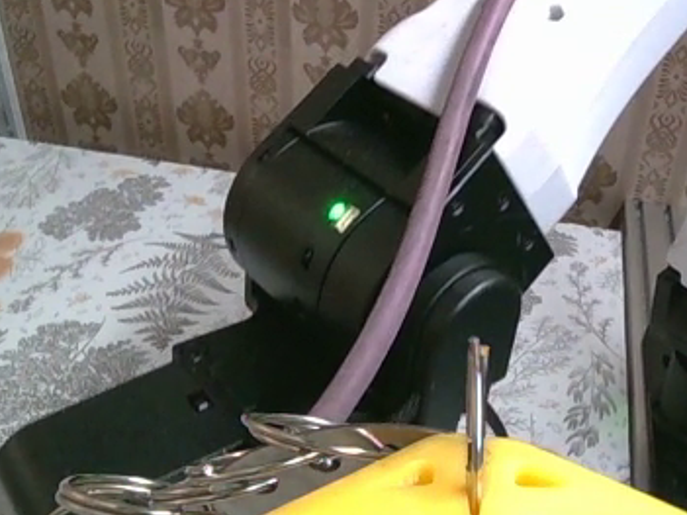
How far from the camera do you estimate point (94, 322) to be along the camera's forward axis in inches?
24.88

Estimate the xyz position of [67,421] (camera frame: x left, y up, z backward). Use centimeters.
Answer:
(6.7, -4.0, -20.4)

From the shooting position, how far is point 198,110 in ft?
2.868

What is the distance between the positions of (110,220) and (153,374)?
1.832 feet

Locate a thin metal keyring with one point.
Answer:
[474,406]

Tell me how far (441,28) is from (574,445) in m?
0.383

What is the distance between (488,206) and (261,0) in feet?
2.110

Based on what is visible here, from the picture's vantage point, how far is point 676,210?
29.77 inches

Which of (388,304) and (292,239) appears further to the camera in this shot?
(292,239)

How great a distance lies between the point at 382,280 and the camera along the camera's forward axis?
18.8 centimetres

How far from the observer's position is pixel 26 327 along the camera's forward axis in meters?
0.627

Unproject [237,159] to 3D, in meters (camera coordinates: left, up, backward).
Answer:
(0.118, 0.114, -0.897)

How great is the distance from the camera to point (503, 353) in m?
0.207

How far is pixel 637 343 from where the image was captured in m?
0.592

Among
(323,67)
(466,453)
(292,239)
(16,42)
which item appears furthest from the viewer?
(16,42)

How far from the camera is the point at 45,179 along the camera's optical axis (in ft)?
2.670
